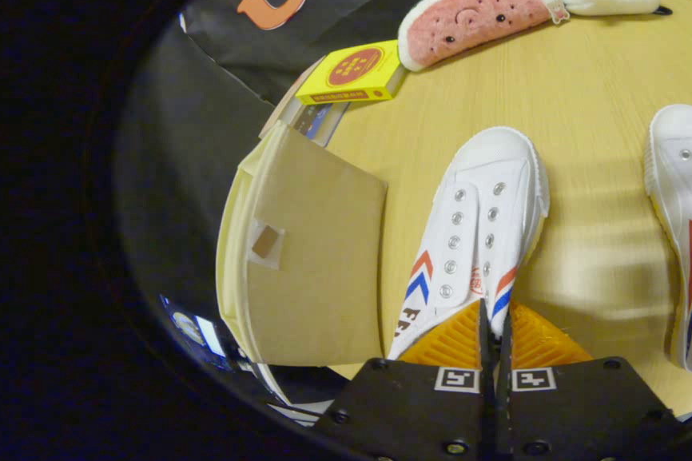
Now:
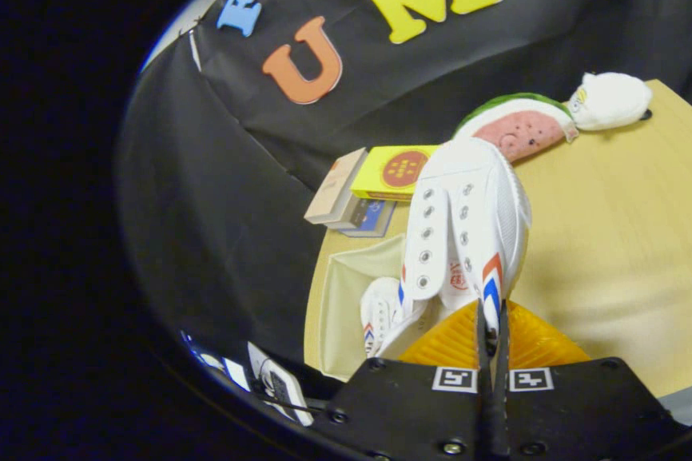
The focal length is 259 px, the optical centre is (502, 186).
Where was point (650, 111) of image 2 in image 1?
[668, 9]
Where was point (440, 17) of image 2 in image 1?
out of view
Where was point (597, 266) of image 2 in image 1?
[571, 189]
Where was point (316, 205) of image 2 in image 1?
[270, 126]
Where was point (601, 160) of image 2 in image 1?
[597, 45]
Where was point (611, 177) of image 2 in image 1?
[610, 64]
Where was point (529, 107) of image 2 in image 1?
out of view
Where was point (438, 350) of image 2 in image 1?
on the gripper
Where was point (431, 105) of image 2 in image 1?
[400, 6]
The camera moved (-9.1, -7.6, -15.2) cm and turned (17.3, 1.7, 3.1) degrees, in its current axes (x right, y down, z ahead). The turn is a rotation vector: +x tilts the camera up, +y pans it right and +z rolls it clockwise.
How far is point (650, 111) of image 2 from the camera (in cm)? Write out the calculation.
In image 1: (668, 9)
Lens distortion: too large to triangulate
Depth by eye ≈ 55.2 cm
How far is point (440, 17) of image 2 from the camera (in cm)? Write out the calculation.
In image 1: out of view, so can't triangulate
Depth by eye ≈ 56.4 cm
